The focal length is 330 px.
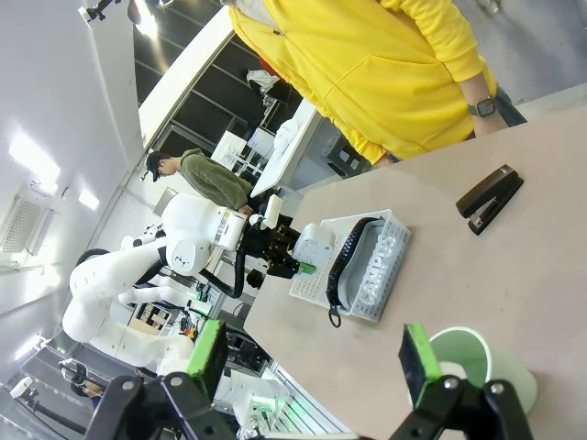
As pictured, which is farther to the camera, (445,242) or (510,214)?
(445,242)

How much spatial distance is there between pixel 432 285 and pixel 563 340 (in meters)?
0.289

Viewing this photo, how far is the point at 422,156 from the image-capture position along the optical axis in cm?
76.6

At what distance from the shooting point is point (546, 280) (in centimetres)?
33.0

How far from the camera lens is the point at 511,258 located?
405 millimetres

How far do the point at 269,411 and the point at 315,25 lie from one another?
3.509 feet

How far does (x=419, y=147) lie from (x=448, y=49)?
285 mm

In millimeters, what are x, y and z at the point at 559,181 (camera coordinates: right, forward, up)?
(382, 357, 70)

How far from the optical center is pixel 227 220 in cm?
66.3

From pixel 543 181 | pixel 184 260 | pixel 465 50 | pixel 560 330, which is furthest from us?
pixel 184 260

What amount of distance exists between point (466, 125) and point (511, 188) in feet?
0.985

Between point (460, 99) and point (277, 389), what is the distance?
97.1 centimetres

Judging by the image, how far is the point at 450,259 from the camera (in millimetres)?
534

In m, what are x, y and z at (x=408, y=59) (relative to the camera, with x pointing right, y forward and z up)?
(0.245, 0.590, 0.349)

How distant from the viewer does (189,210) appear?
2.193 feet

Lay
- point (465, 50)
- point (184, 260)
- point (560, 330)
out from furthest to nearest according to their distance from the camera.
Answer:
point (184, 260)
point (465, 50)
point (560, 330)

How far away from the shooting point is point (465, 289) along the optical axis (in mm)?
471

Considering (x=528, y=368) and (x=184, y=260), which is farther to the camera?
(x=184, y=260)

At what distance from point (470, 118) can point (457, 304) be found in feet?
1.419

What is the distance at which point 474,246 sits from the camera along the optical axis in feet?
1.607

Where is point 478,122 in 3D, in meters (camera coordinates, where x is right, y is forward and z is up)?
(0.402, 0.603, 0.229)

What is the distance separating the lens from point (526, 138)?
44.4 cm

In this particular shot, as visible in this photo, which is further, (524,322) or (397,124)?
(397,124)
